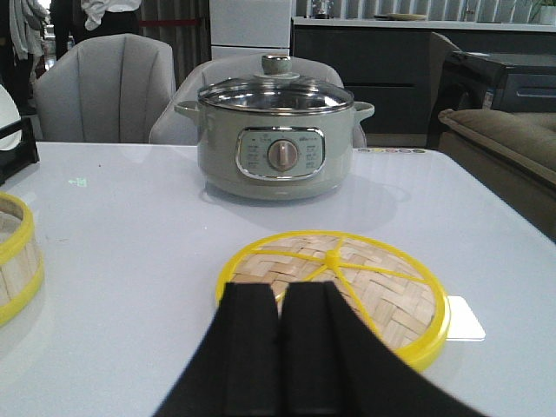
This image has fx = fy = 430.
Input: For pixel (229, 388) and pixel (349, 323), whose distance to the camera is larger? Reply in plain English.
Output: Between pixel (229, 388) and pixel (349, 323), the more distant from the lens is pixel (349, 323).
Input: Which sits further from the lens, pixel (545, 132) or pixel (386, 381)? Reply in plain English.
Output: Ranking pixel (386, 381) and pixel (545, 132) by depth, the farther comes out as pixel (545, 132).
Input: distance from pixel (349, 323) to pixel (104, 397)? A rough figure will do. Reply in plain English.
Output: Measured point to point, pixel (349, 323) and pixel (104, 397) are 28 cm apart.
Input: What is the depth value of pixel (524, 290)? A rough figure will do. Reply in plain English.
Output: From where the picture was taken, pixel (524, 290) is about 45 cm away.
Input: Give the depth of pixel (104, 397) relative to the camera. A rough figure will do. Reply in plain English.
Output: Pixel (104, 397) appears at a camera distance of 31 cm.
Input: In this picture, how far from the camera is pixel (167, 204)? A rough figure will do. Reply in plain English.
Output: In this image, the depth of pixel (167, 204) is roughly 62 cm.
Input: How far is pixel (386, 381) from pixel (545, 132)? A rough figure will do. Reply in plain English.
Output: The segment joining pixel (386, 381) and pixel (545, 132) has a length of 140 cm.
